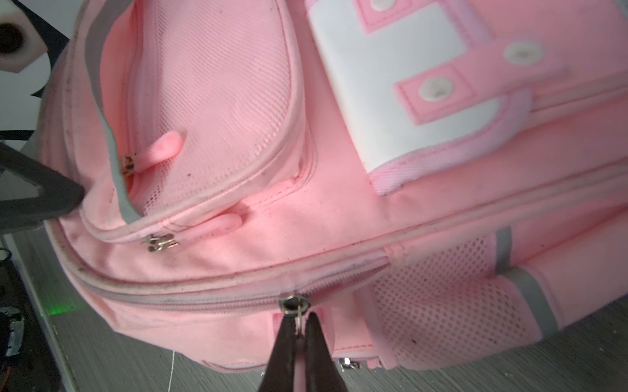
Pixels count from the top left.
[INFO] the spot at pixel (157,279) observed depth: 4 inches
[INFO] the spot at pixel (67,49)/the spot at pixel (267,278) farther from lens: the spot at pixel (67,49)
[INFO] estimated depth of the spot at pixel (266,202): 4 inches
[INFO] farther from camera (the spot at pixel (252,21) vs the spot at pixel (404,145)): the spot at pixel (252,21)
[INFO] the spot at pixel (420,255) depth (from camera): 3 inches
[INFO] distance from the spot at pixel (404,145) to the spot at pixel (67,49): 9 inches
